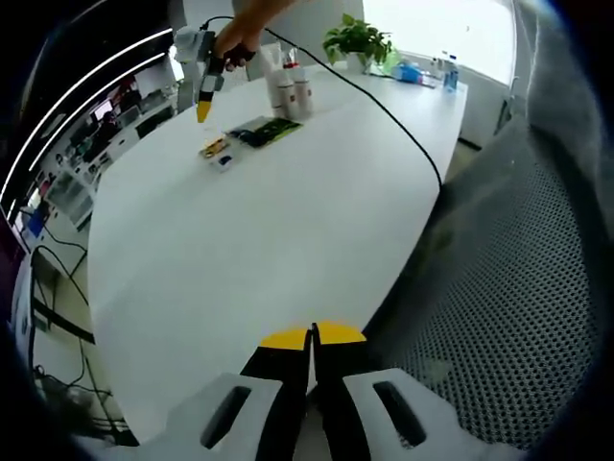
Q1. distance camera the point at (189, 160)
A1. Somewhere near 0.357 m.

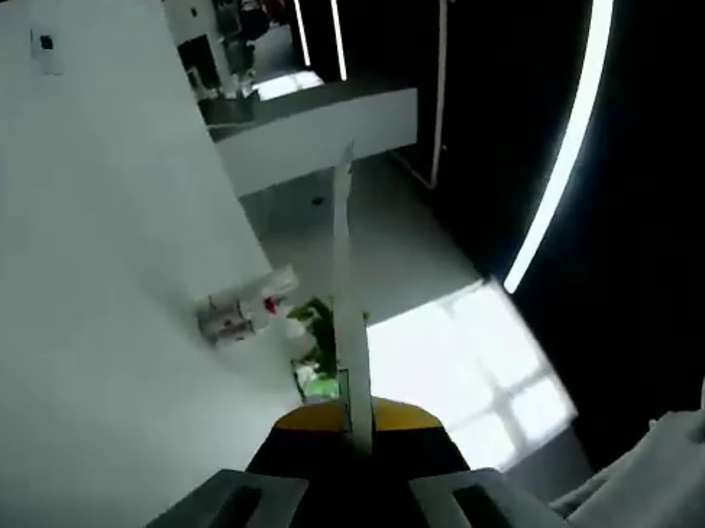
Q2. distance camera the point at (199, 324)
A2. Somewhere near 0.462 m.

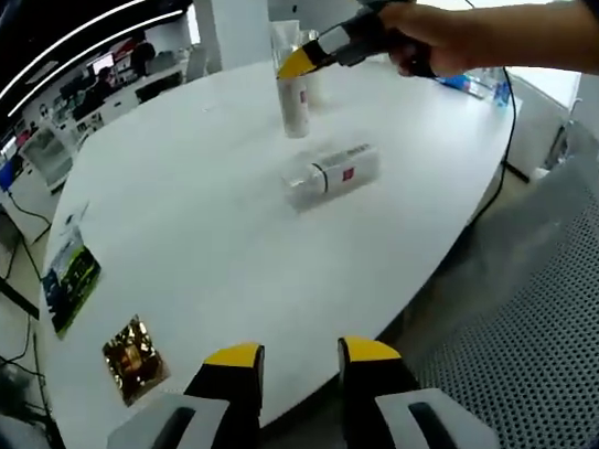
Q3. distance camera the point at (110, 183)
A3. Somewhere near 0.321 m.

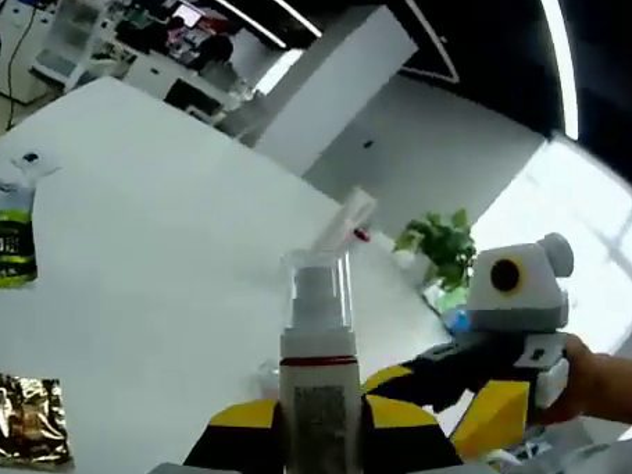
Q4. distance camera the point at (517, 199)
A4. Somewhere near 2.253 m.

